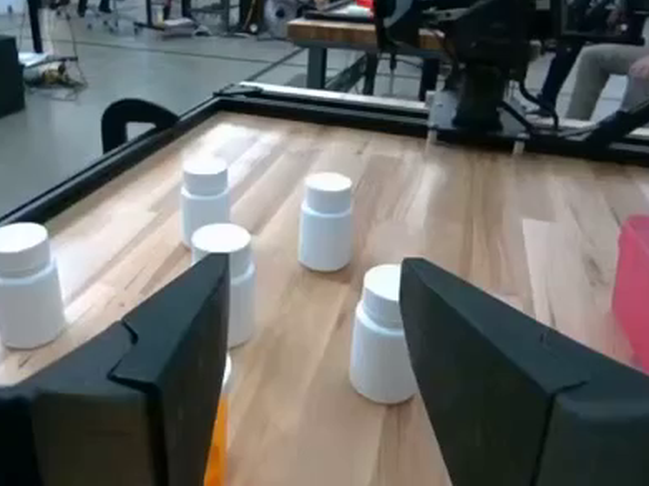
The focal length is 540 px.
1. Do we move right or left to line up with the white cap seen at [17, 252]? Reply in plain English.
Measured against the claw, the white cap seen at [17, 252] lies left.
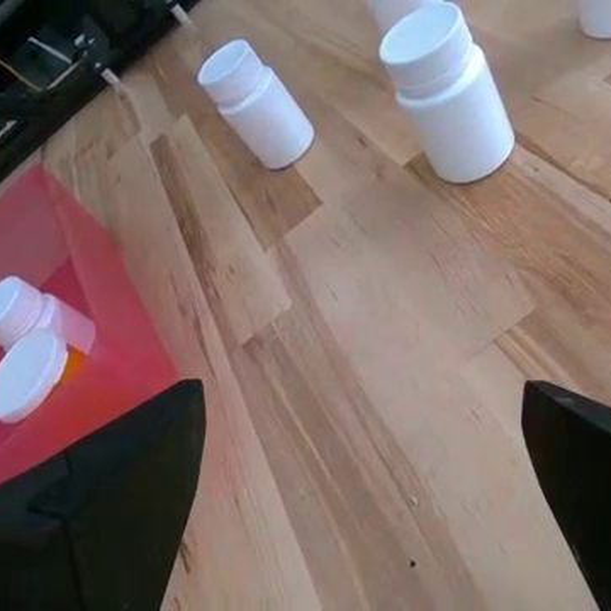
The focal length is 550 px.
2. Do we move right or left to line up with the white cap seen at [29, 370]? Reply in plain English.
Measured against the claw, the white cap seen at [29, 370] lies left.
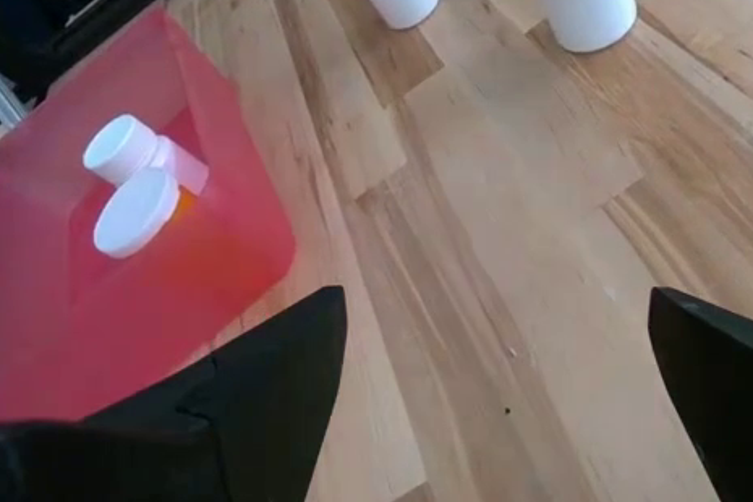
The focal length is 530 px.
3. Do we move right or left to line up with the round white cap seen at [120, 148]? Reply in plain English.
Measured against the claw, the round white cap seen at [120, 148] lies left.
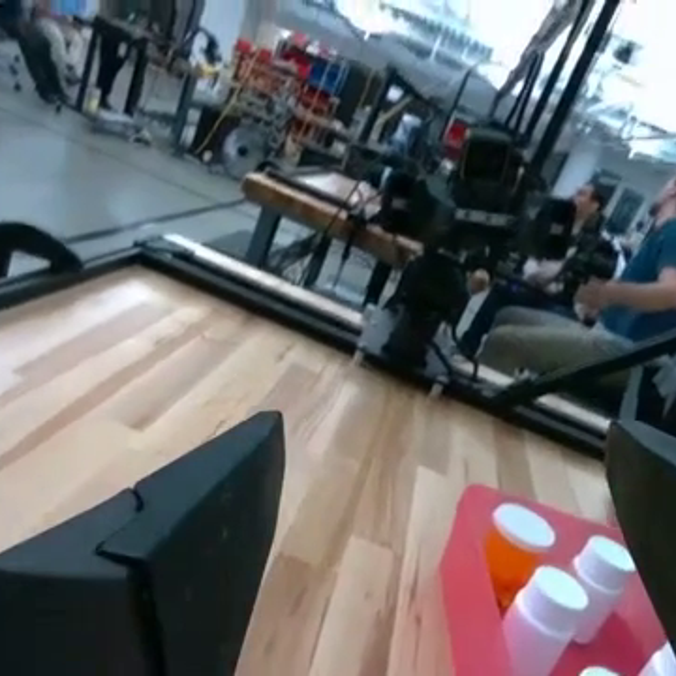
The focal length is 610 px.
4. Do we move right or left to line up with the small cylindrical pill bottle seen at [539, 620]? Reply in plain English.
Measured against the claw, the small cylindrical pill bottle seen at [539, 620] lies right.
